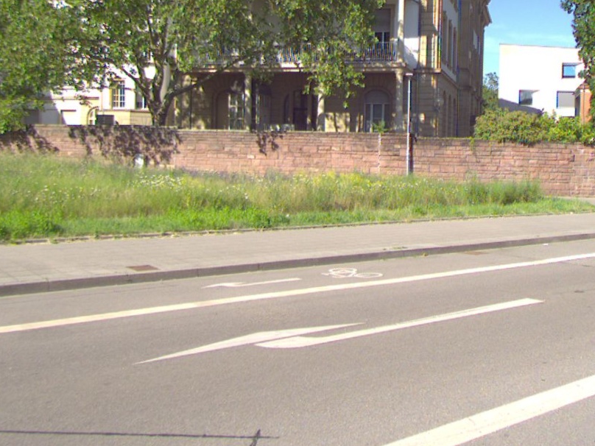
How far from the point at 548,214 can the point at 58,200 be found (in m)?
12.4

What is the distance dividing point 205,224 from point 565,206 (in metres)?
12.1

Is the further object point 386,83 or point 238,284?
point 386,83

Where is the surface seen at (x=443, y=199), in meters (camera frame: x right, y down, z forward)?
(4.05, -0.61, 19.95)

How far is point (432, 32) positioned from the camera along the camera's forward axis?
41070 millimetres

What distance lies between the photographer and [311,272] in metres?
10.4

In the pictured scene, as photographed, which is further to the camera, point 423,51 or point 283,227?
point 423,51

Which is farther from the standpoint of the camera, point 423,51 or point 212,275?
point 423,51

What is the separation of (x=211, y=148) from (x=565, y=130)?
15053mm

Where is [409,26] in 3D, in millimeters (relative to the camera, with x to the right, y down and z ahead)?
(6572, -11024, 41515)

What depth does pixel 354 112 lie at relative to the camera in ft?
141

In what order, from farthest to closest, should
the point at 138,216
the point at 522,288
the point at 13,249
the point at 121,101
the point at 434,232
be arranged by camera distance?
the point at 121,101
the point at 434,232
the point at 138,216
the point at 13,249
the point at 522,288

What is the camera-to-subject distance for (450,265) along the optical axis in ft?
36.9

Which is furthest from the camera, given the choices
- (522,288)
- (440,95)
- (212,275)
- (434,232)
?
(440,95)

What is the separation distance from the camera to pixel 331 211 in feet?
54.0

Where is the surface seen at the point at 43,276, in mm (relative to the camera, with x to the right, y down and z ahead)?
(-3027, 604, 9002)

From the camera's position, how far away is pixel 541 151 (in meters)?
29.5

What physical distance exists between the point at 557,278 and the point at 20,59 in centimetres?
2729

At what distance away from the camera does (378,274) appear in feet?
33.6

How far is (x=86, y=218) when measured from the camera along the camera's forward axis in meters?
13.2

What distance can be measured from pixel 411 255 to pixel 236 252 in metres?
3.09

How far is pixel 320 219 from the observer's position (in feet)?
50.1

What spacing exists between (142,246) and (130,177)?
7780 mm
